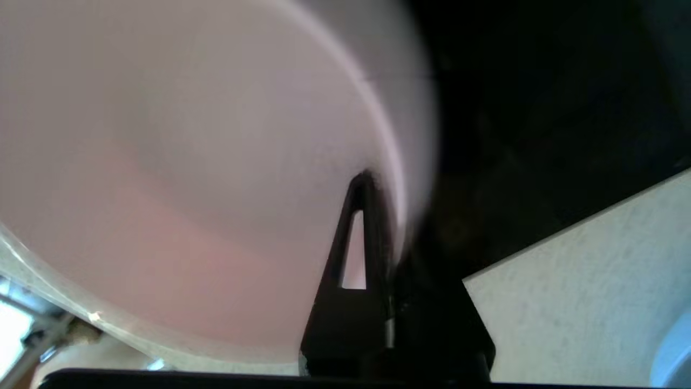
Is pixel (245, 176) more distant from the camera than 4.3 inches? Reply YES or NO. YES
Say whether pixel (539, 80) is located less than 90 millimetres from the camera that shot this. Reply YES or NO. NO
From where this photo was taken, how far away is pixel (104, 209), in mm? Roughly 160 millimetres.
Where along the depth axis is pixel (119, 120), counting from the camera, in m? About 0.149 metres.
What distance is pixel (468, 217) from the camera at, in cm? Its depth is about 14.5 centimetres.
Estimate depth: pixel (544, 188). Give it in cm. 13.3 centimetres or so.
